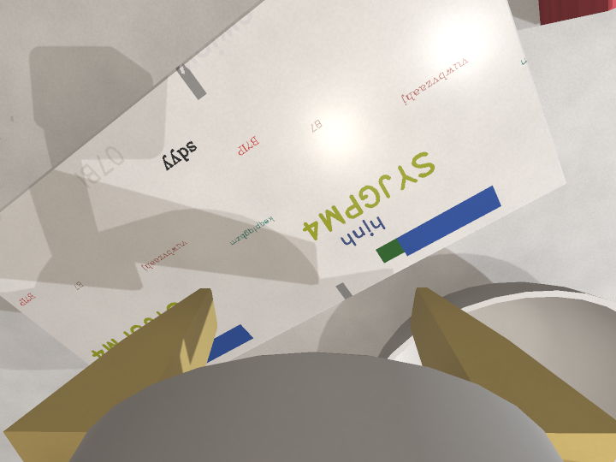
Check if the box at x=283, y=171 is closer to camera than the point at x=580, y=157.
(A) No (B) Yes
B
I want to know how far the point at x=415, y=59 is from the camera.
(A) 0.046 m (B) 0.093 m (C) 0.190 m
B
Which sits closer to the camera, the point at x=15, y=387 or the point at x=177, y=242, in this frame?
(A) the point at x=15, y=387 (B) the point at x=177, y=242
B
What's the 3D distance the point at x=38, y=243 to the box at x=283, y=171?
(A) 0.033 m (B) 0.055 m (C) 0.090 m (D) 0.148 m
C
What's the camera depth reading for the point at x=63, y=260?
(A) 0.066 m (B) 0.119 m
B
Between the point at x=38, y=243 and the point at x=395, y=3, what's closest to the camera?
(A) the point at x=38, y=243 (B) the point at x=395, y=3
B
